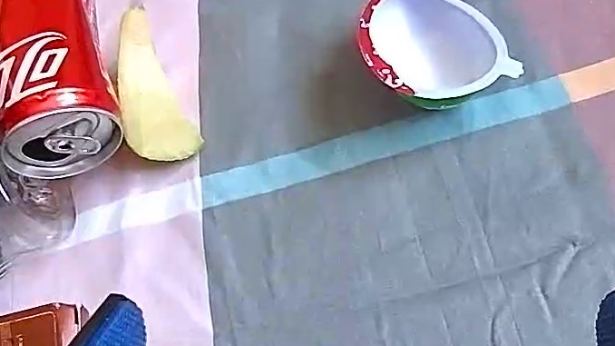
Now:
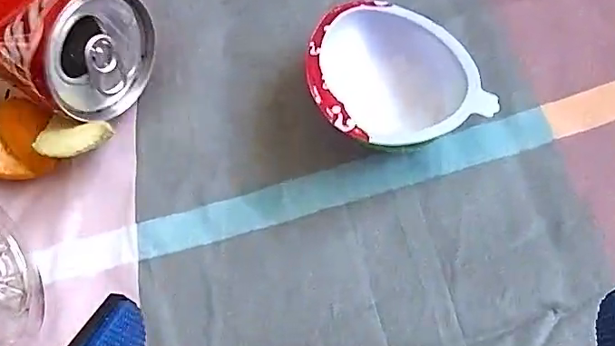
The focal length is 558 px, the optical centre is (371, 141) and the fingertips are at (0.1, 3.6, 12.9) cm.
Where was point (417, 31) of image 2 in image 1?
[452, 10]
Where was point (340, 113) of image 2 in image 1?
[389, 73]
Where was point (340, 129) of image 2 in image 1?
[390, 86]
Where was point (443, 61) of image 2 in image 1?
[474, 34]
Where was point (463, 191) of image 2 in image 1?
[492, 144]
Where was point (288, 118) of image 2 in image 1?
[338, 86]
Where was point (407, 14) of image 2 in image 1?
out of view
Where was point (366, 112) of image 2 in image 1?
[411, 72]
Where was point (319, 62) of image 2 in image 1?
[369, 33]
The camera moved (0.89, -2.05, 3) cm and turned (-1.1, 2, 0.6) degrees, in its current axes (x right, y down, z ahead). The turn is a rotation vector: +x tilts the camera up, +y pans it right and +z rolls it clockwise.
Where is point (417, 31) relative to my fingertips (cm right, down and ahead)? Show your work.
Same point in image 1: (452, 10)
Lens distortion: too large to triangulate
Depth: about 20.3 cm
Right of the camera = (x - centre x) * depth / focal length = (417 - 371) * 20.3 / 558 = 1.7 cm
Down from the camera = (y - centre y) * depth / focal length = (31 - 141) * 20.3 / 558 = -4.0 cm
Offset = (right, down, depth) - fingertips = (1.7, -4.0, 20.3) - (0.1, 3.6, 12.9) = (1.6, -7.6, 7.4) cm
Between the fingers? no
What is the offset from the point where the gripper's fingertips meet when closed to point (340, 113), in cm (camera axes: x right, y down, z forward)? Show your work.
Same point in image 1: (389, 73)
Lens distortion: small
With the camera's turn undone = (389, 73) rotated by (1.1, -2, -0.6) degrees = (369, 62)
Parallax in y = 62 - 113 = -51 px
Pixels from centre = 62 - 141 = -79 px
Depth = (focal length * move down - pixels from centre * move ahead) / parallax = (558 * (-2.05) - (-79) * 3) / (-51) = (-1143.9 - (-237)) / (-51) = -906.9 / (-51) = 17.8 cm
Right of the camera = (x - centre x) * depth / focal length = (340 - 371) * 17.8 / 558 = -1.0 cm
Down from the camera = (y - centre y) * depth / focal length = (113 - 141) * 17.8 / 558 = -0.9 cm
Offset = (right, down, depth) - fingertips = (-1.0, -0.9, 17.8) - (0.1, 3.6, 12.9) = (-1.1, -4.5, 4.9) cm
Between the fingers? no
